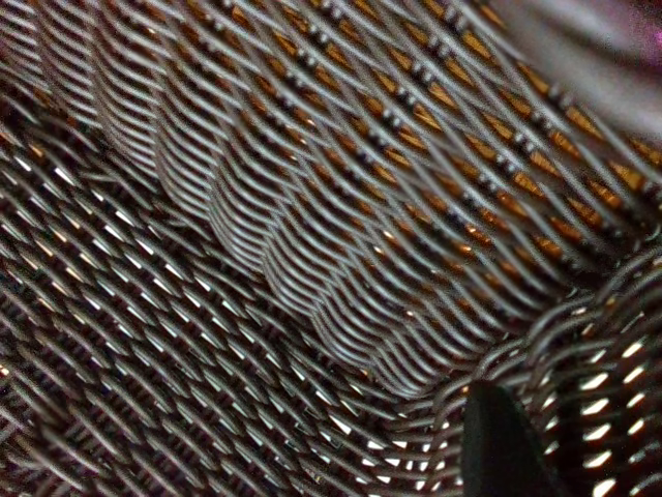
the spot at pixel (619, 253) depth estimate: 15.5 centimeters
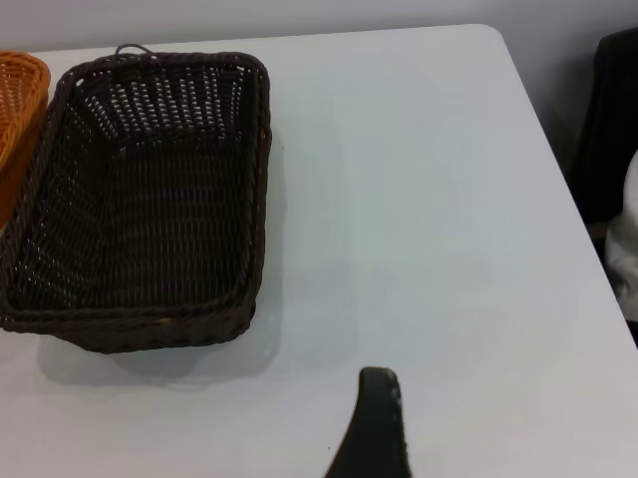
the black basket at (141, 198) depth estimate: 60.4 centimeters
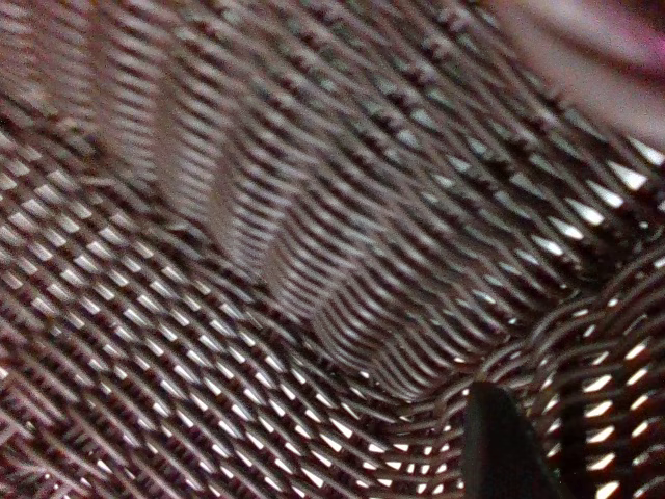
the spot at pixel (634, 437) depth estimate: 12.3 centimeters
